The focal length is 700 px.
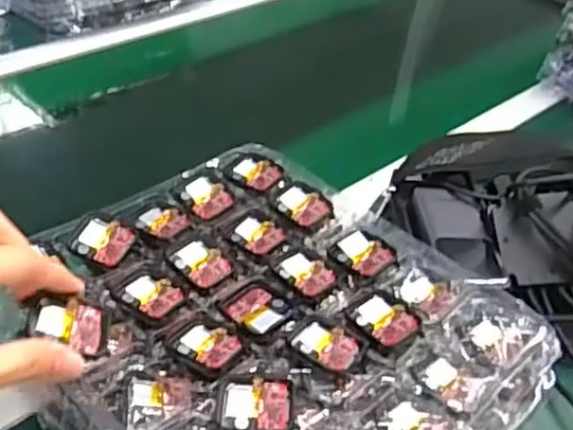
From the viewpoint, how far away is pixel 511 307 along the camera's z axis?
1.534 ft

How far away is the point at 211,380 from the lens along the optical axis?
403mm

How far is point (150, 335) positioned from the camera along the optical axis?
0.42 metres

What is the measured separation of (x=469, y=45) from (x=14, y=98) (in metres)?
0.95

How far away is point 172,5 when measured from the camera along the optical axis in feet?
3.43

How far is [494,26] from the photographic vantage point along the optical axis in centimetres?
143.1

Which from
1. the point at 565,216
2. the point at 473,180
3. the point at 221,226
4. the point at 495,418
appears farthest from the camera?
the point at 473,180

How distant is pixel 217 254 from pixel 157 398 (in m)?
0.12

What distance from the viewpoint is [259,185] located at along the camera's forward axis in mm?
549

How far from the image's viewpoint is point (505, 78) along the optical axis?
57.79 inches

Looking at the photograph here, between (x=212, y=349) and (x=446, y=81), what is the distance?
1.27 meters

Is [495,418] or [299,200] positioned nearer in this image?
[495,418]

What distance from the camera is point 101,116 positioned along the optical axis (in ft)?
3.48

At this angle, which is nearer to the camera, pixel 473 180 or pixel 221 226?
pixel 221 226

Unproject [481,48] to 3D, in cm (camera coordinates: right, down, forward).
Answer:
(39.5, -33.7, 147.5)

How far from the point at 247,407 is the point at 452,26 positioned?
1.27 metres

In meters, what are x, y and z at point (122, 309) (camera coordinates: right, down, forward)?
(-0.104, 0.060, 0.436)

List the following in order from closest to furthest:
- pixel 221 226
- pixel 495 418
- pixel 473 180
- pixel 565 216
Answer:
pixel 495 418
pixel 221 226
pixel 565 216
pixel 473 180

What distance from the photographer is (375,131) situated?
1.71 meters

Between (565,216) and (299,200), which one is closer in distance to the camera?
(299,200)

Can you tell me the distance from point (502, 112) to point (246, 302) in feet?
1.97

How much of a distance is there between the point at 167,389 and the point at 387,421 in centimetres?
13.0

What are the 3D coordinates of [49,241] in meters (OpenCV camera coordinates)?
(-0.161, 0.018, 0.469)
